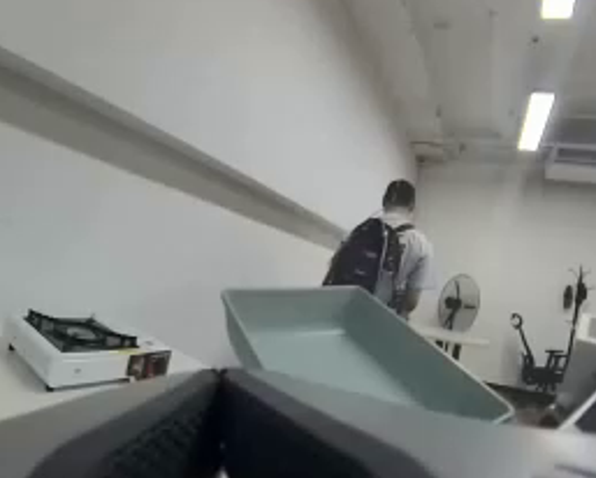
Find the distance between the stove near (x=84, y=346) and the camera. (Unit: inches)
It's roughly 24.8 inches from the lens.
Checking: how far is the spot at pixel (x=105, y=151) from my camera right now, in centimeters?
The spot at pixel (x=105, y=151) sits about 106.0 centimeters away.
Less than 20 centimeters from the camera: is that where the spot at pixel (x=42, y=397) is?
Nope
